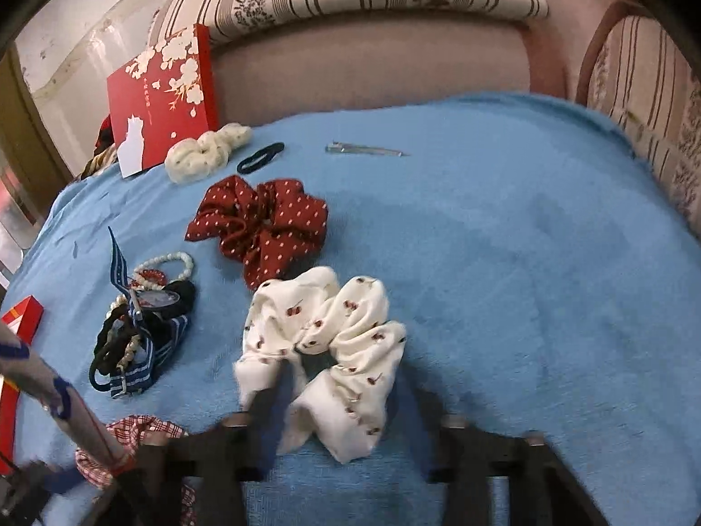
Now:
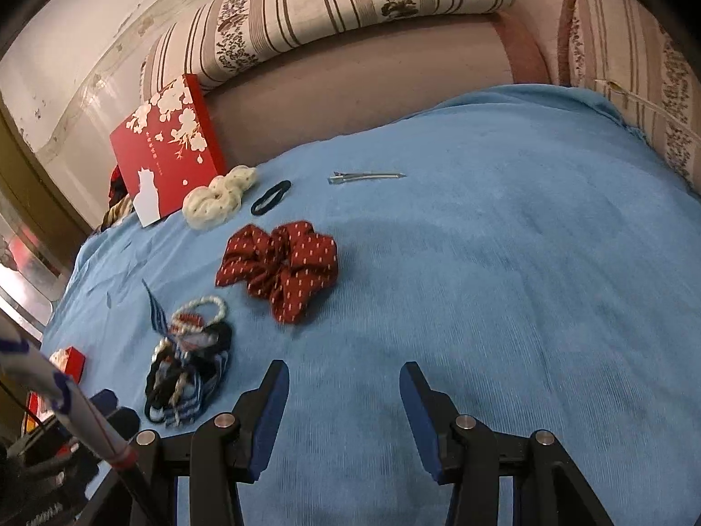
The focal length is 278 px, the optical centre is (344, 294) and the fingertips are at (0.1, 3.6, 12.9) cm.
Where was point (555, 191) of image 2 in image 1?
[564, 201]
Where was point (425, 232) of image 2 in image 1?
[425, 215]
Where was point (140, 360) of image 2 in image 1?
[95, 316]
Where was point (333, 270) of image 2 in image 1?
[320, 238]
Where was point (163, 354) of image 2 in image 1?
[119, 312]
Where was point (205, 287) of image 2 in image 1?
[175, 243]
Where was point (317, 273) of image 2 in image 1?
[302, 239]
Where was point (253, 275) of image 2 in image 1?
[229, 232]
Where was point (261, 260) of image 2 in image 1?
[240, 216]
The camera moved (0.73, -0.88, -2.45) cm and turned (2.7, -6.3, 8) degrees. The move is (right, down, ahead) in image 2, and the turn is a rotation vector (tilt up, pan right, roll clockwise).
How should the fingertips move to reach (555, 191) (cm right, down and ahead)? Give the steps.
In image 1: (564, 201)
Lens distortion: too large to triangulate
Depth by eye ≈ 17.9 cm
Right of the camera ≈ 18.5 cm
Down from the camera ≈ -9.0 cm
From the fingertips = (right, down, depth) − fingertips = (18.5, -9.0, 17.9) − (0.1, 3.6, 12.9) = (18.4, -12.6, 5.0) cm
If I closed now, would that point be between the fingertips? no
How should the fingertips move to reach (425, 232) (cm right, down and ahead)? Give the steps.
In image 1: (425, 215)
Lens distortion: small
Corrected for the turn = (425, 215) rotated by (-2.7, 6.3, -8) degrees = (447, 213)
Disparity in x = 447 − 425 = 22 px
Pixels from centre = 447 − 344 = 103 px
Depth = (focal length × move right − pixels from centre × move ahead) ÷ disparity = (278 × 0.73 − 103 × (-2.45)) ÷ 22 = (202.94 − (-252.35)) ÷ 22 = 455.29 ÷ 22 = 20.7 cm
Right of the camera ≈ 6.4 cm
Down from the camera ≈ -4.8 cm
From the fingertips = (right, down, depth) − fingertips = (6.4, -4.8, 20.7) − (0.1, 3.6, 12.9) = (6.3, -8.4, 7.8) cm
If I closed now, would that point be between the fingertips? no
